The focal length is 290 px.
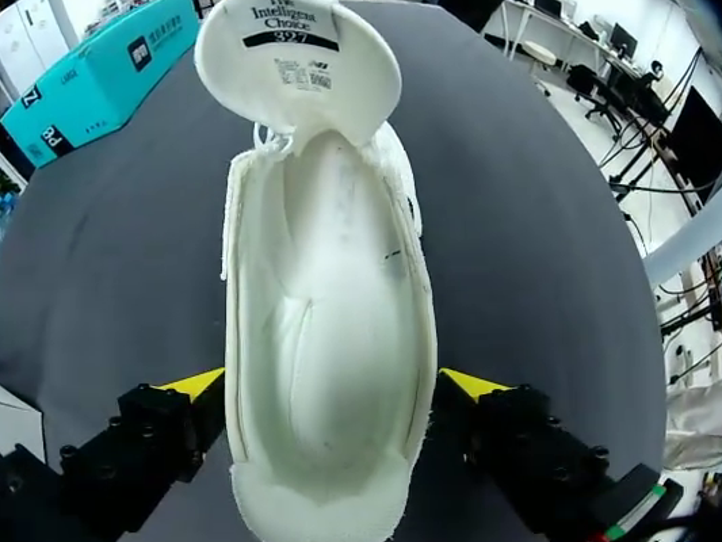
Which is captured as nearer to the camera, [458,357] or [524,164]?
[458,357]

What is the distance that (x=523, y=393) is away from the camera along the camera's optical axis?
0.071 metres

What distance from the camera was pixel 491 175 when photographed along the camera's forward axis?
0.245 m

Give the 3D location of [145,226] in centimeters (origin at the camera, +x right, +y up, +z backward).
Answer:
(-19.3, 3.9, -20.2)

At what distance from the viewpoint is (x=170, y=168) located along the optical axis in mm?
232

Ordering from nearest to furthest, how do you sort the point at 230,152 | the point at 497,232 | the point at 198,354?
1. the point at 198,354
2. the point at 497,232
3. the point at 230,152

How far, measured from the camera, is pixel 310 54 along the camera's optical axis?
0.251ft

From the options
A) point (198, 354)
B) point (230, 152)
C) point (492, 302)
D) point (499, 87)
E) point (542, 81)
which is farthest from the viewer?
point (542, 81)

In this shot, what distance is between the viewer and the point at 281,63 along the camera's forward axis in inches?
3.11

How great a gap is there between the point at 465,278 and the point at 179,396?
188 mm

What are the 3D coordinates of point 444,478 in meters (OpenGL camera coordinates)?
(0.057, -0.132, -0.142)

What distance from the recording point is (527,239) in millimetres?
218

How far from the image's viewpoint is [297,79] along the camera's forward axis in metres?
0.087

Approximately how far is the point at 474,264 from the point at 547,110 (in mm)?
347

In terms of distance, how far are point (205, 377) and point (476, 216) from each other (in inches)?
8.69

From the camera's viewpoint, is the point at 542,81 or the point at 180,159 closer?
the point at 180,159

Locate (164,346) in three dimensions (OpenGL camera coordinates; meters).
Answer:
(-0.138, -0.055, -0.164)

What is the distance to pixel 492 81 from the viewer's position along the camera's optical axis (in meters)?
0.340

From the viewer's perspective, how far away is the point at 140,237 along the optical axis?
7.77 inches

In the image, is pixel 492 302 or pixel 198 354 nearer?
pixel 198 354

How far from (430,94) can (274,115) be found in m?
0.285

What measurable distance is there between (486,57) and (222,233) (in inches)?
21.60

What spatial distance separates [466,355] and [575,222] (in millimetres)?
191
